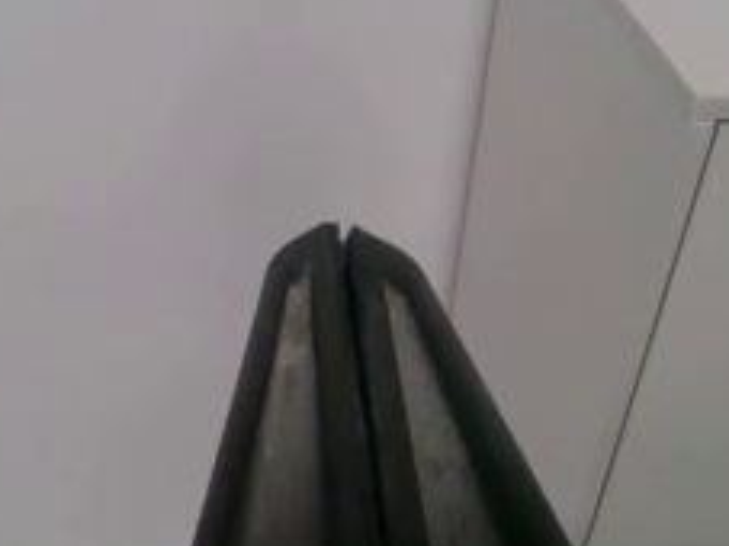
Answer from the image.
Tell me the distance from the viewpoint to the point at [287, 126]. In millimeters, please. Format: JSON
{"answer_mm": 681}
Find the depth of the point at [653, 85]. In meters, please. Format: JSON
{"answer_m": 0.420}
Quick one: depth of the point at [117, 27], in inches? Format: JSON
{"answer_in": 24.4}
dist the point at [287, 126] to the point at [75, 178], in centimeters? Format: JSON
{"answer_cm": 14.4}
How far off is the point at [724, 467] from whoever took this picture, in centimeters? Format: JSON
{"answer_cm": 51.2}
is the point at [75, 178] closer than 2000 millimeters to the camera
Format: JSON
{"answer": true}
